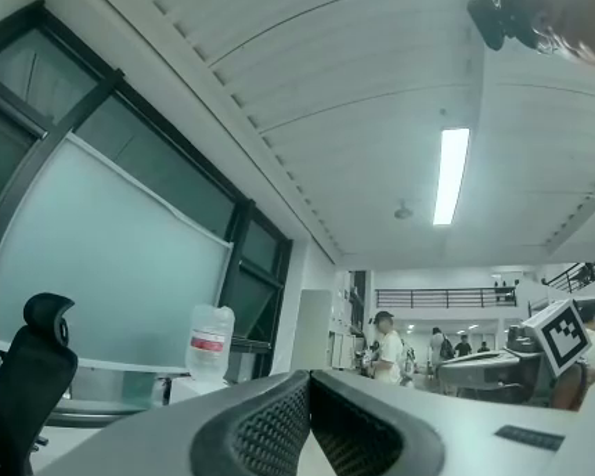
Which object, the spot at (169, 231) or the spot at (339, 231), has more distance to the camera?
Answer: the spot at (339, 231)
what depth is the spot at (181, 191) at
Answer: around 1.71 metres
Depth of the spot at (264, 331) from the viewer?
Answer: around 2.36 metres
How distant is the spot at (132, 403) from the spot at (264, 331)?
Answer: around 1.59 metres
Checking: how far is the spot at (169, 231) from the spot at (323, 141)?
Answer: around 1.51 metres
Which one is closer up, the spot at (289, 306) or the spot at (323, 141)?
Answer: the spot at (323, 141)
